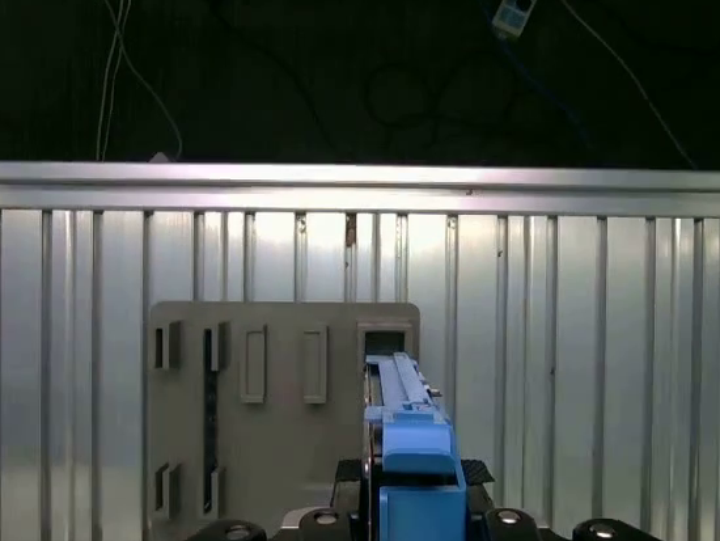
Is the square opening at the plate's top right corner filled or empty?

Looks empty

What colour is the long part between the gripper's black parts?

Light blue

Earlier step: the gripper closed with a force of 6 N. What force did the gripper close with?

6 N

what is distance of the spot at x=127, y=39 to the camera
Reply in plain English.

About 1.3 m from the camera.

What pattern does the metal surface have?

Parallel grooves

